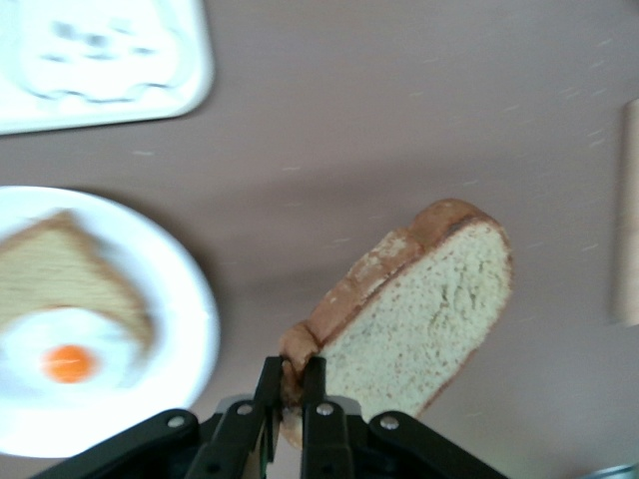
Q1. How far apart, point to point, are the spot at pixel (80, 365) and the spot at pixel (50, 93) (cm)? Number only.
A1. 20.2

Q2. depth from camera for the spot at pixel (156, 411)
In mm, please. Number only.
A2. 326

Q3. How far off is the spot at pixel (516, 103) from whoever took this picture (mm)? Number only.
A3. 334

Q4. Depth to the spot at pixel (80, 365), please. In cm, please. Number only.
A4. 29.6

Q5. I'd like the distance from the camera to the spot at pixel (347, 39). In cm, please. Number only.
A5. 29.5

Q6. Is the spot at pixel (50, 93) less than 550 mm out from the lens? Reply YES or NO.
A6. YES

